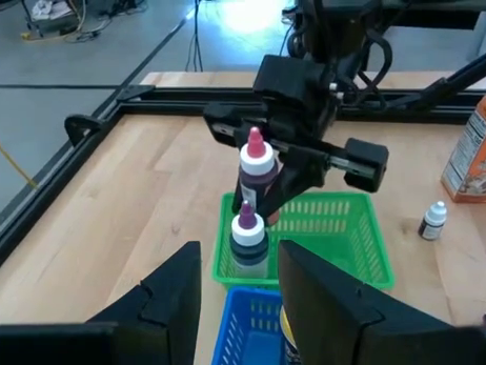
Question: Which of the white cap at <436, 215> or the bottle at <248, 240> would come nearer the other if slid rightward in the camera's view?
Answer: the bottle

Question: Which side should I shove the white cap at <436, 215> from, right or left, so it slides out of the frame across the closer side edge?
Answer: left

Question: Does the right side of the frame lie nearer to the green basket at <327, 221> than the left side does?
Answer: yes

